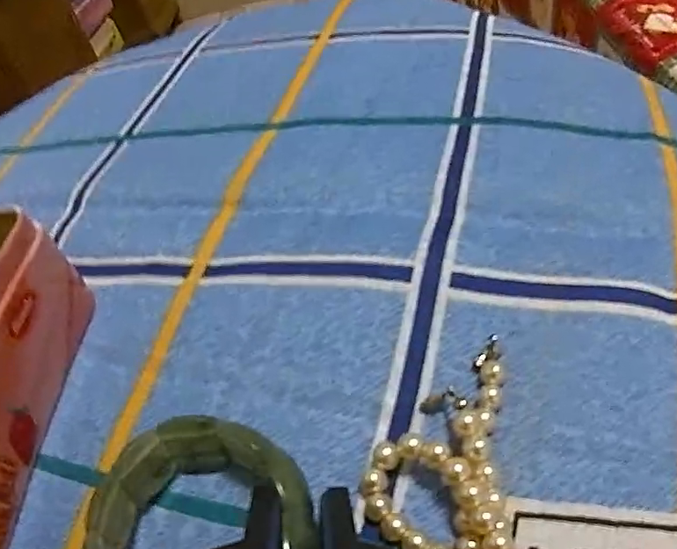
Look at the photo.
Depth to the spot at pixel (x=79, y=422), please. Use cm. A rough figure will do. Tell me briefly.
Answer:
The depth is 15 centimeters.
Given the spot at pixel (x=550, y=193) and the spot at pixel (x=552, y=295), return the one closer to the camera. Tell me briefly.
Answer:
The spot at pixel (x=552, y=295) is in front.
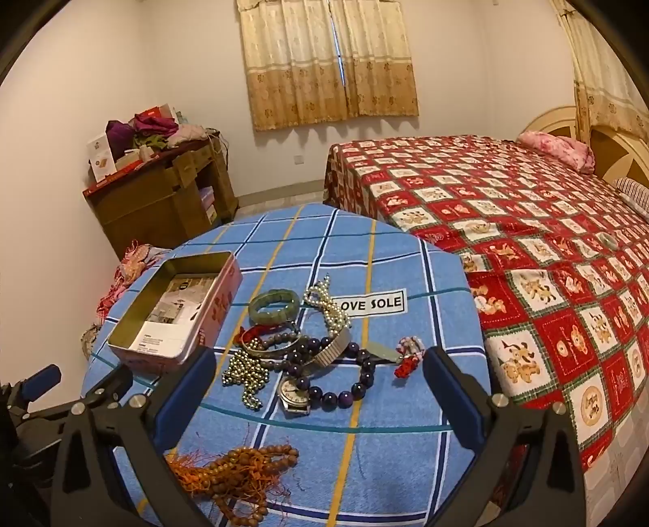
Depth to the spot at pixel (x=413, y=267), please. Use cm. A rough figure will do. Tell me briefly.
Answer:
The depth is 31 centimeters.
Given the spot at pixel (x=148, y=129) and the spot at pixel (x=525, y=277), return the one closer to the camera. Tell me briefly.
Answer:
The spot at pixel (x=525, y=277) is in front.
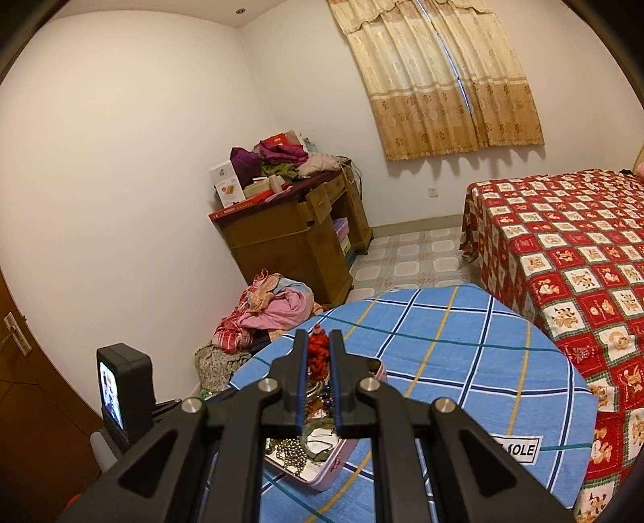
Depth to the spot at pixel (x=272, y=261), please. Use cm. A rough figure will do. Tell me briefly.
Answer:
The depth is 143 centimeters.
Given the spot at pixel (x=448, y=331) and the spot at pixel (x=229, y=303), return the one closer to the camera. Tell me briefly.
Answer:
The spot at pixel (x=448, y=331) is in front.
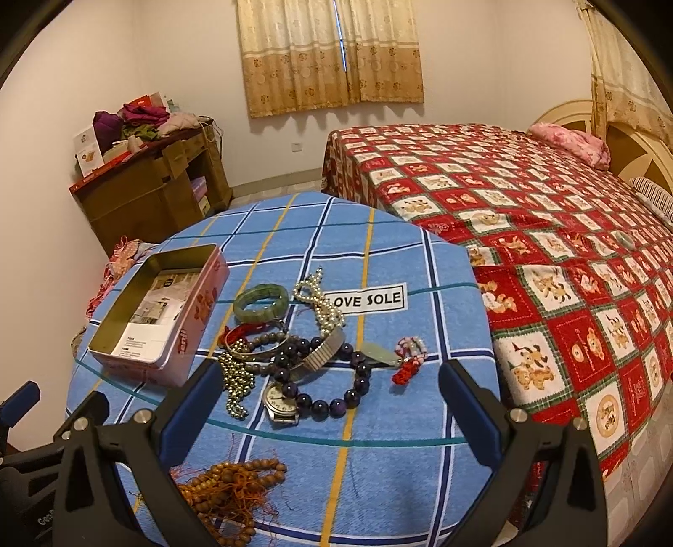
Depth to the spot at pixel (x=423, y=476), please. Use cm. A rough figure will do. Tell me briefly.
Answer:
The depth is 14 centimeters.
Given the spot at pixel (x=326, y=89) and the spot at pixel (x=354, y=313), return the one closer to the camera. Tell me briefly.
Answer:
The spot at pixel (x=354, y=313) is in front.
